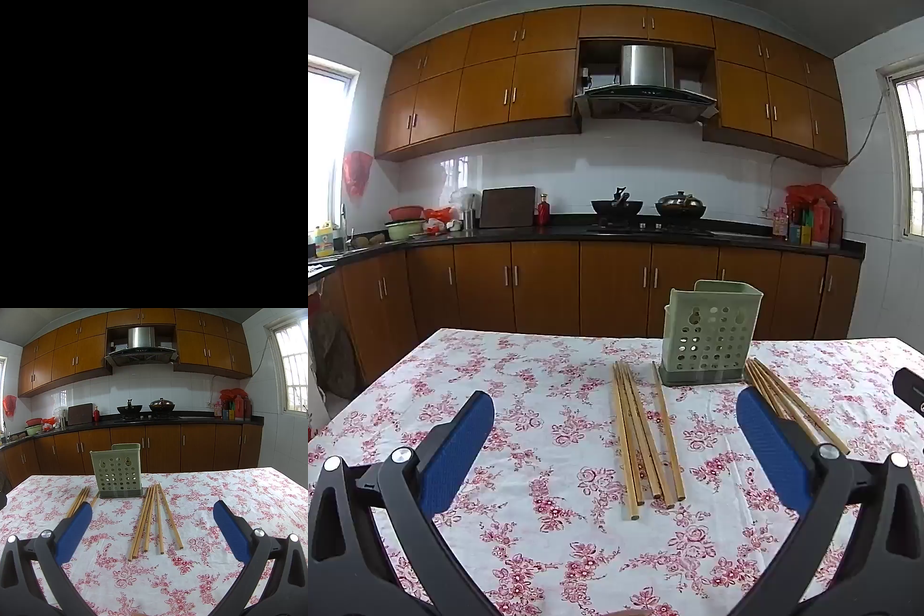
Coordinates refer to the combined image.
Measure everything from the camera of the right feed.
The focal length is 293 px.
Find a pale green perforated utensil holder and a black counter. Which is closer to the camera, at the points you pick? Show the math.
Pale green perforated utensil holder: at (711, 332), depth ≈ 38.1 cm
Black counter: at (617, 232), depth ≈ 150.0 cm
Compare the depths: 38.1 < 150.0
Closer: pale green perforated utensil holder
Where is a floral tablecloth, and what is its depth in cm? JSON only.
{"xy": [541, 474], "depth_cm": 24.0}
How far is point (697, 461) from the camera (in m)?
0.262
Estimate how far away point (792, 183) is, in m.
1.872
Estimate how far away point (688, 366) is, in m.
0.398
